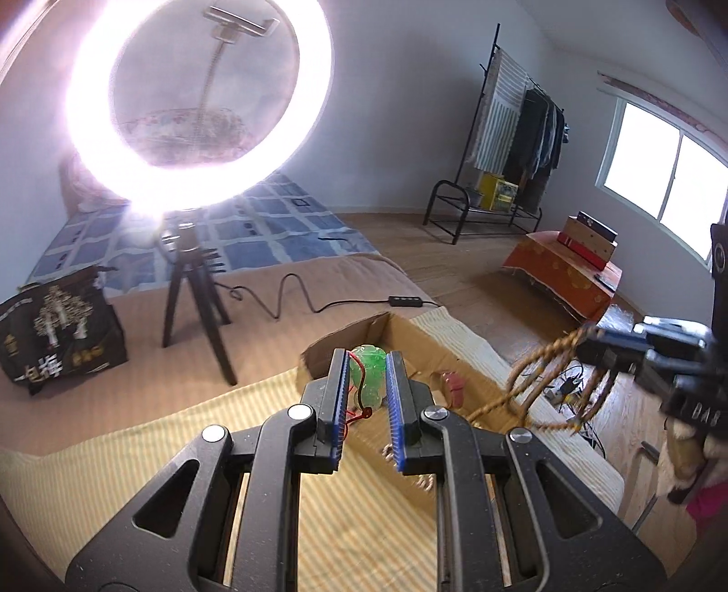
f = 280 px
point 347,174 behind point 539,241 (depth) (centimeters) ... 32
foreground pick, point 601,354 vs point 206,126 ... point 601,354
sensor-to-point 378,527 distance (centimeters) ... 20
